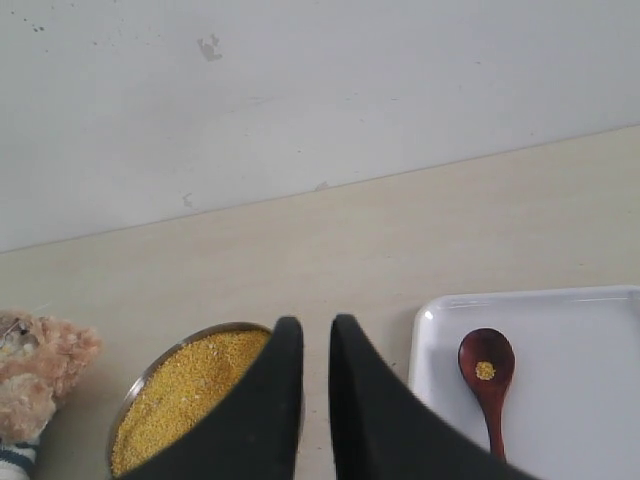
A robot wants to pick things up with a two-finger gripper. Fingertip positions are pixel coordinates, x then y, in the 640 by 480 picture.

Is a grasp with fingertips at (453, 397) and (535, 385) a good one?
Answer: Yes

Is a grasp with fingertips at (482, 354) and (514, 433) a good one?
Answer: No

